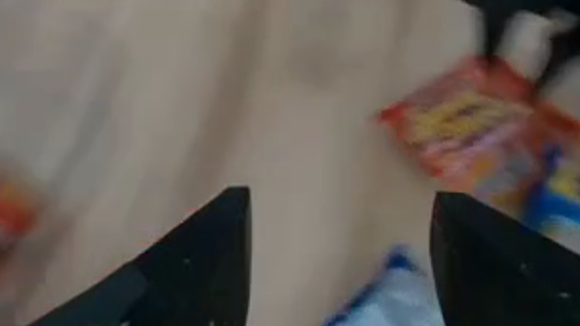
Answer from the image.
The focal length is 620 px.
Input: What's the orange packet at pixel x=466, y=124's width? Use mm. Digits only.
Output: 122
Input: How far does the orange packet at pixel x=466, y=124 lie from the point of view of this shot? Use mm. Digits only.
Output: 516
